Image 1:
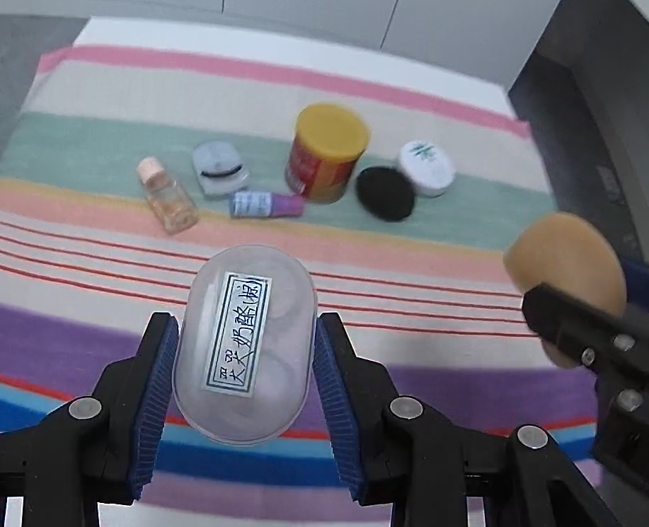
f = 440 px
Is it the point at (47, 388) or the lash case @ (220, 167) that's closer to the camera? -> point at (47, 388)
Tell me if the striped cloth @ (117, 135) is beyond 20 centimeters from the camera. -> Yes
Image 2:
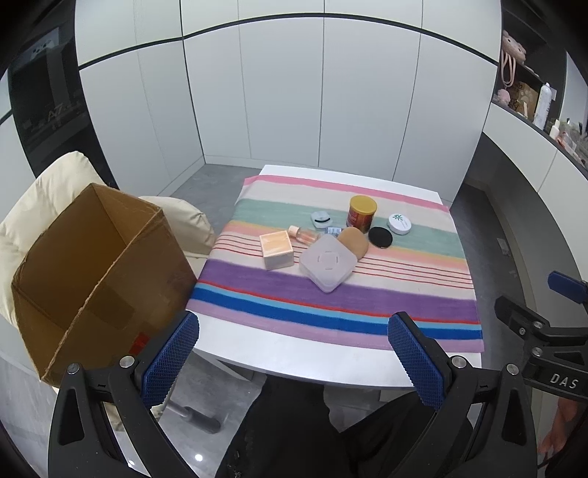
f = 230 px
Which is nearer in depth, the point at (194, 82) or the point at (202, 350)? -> point at (202, 350)
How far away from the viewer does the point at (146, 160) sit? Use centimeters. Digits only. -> 105.1
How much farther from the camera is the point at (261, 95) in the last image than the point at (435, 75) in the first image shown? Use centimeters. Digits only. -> 59.1
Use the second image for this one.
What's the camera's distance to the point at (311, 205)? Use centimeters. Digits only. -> 52.5
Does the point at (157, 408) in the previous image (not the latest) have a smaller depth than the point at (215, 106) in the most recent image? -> Yes
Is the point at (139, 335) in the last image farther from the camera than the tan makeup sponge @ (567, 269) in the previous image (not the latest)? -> Yes
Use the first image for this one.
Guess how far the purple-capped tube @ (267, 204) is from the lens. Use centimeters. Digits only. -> 32.4
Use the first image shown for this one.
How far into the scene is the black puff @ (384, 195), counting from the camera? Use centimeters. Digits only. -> 36.9
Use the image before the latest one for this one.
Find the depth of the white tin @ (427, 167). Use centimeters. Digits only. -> 38.7
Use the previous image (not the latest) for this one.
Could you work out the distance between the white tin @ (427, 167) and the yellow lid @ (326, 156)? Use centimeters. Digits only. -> 12.5
